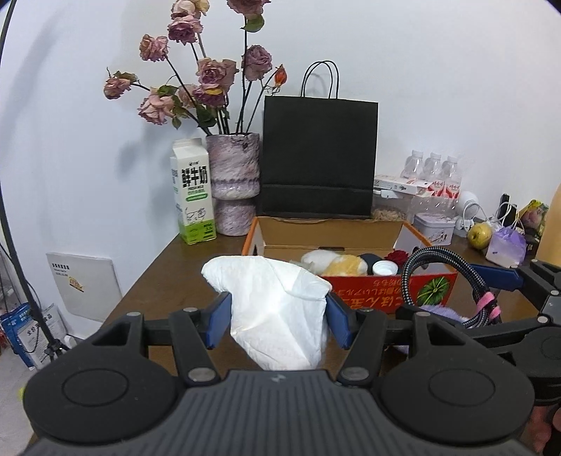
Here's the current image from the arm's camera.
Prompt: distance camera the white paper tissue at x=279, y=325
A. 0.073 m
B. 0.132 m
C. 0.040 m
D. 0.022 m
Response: B

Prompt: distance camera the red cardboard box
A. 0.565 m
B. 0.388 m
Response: A

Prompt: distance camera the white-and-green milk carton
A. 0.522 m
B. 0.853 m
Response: A

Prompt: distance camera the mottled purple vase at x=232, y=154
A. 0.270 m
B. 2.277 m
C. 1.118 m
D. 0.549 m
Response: D

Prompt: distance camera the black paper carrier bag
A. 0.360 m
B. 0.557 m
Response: B

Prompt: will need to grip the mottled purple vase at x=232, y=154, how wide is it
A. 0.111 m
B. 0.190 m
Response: A

